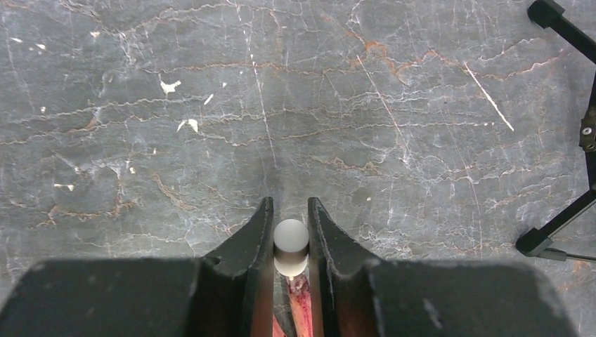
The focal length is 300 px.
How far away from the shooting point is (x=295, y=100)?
194 mm

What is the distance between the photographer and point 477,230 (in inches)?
9.08

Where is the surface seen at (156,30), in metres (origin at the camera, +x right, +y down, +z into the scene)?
(-0.080, -0.079, 0.172)

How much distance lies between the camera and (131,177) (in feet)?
0.554

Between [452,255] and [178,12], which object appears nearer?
[178,12]

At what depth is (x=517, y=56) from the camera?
242 millimetres

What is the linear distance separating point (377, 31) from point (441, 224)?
0.146 m

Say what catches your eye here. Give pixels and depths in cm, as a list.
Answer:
- small white brush cap [292,241]: 11.9 cm

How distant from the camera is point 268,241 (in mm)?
93

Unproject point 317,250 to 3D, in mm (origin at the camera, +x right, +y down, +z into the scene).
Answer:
(6, 22, 84)

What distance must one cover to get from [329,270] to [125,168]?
0.481ft

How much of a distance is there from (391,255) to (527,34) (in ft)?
0.695

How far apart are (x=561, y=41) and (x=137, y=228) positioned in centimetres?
35.4

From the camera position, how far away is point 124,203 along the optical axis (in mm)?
168

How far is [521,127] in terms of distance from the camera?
0.243 meters

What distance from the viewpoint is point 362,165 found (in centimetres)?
20.6

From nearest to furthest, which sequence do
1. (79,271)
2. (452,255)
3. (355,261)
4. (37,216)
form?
(79,271) < (355,261) < (37,216) < (452,255)

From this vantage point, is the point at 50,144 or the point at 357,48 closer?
the point at 50,144
